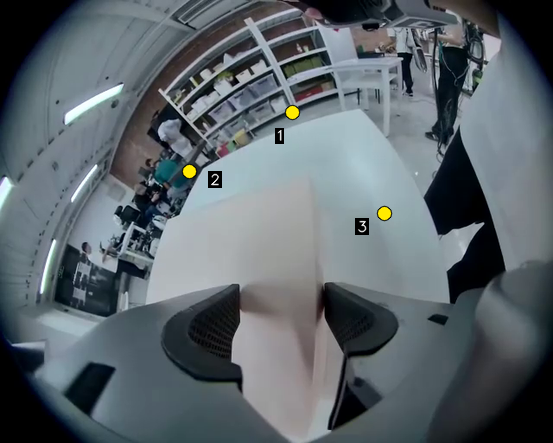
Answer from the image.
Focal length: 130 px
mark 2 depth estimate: 216.0 centimetres
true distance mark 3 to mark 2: 292.5 centimetres
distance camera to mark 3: 16.4 centimetres
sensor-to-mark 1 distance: 238.2 centimetres
